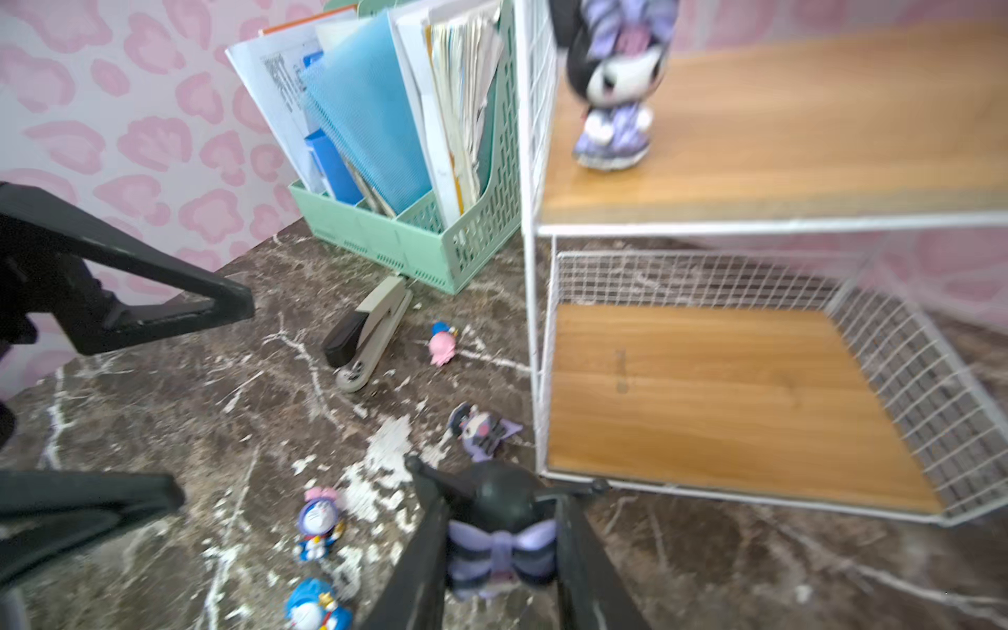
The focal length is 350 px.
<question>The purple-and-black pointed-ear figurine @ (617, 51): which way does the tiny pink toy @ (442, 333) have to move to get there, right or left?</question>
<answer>right</answer>
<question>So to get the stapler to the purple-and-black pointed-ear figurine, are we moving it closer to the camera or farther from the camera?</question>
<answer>closer</answer>
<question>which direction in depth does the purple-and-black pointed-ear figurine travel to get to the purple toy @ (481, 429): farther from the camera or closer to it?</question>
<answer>farther</answer>
